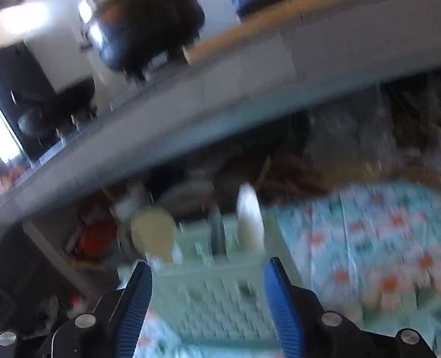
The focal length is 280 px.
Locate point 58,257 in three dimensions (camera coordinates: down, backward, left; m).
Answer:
(0.280, -0.870, 0.591)

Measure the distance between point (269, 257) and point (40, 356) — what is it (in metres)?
0.171

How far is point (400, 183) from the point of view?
0.376 m

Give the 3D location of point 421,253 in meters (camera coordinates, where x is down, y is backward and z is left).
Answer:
(0.081, -0.257, -0.238)

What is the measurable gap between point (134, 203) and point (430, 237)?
2.695 ft

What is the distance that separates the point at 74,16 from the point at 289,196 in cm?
107.2

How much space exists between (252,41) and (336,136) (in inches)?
12.48

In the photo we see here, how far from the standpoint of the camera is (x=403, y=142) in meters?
0.536

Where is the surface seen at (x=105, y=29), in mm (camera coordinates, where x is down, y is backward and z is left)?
(-325, -496, 237)

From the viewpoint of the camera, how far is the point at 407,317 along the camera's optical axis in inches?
8.15

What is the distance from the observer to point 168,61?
0.608 meters

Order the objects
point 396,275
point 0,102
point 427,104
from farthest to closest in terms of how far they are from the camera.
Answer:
point 0,102, point 427,104, point 396,275

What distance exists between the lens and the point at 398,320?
0.209 m

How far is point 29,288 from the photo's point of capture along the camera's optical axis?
110.7cm

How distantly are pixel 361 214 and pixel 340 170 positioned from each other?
0.594 ft

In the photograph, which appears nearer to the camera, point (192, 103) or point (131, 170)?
point (192, 103)

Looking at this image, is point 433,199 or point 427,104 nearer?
point 433,199

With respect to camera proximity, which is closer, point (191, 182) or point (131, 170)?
point (131, 170)

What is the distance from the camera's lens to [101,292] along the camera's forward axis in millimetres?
944

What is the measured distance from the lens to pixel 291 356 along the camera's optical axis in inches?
2.90

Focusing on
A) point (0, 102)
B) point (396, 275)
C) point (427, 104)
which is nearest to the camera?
point (396, 275)

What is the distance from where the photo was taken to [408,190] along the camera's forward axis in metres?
0.356

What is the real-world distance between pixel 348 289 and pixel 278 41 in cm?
28.6
